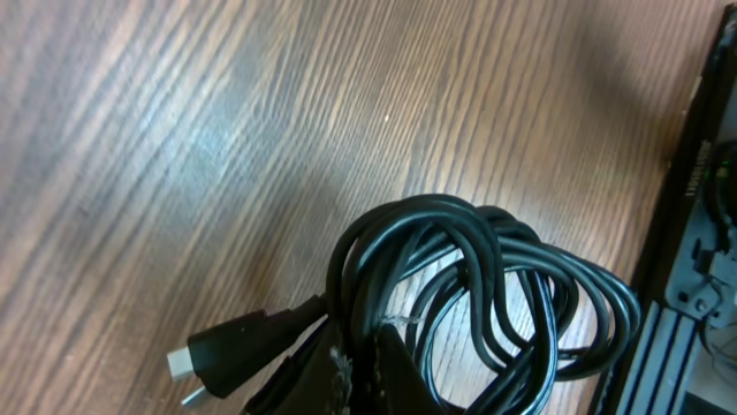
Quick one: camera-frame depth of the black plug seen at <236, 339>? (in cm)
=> 10.7
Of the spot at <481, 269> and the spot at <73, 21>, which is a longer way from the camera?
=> spot at <73, 21>
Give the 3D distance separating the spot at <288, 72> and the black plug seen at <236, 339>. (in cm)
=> 14.9
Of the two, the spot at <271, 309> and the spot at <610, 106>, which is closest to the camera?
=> spot at <271, 309>
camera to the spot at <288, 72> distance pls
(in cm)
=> 20.5
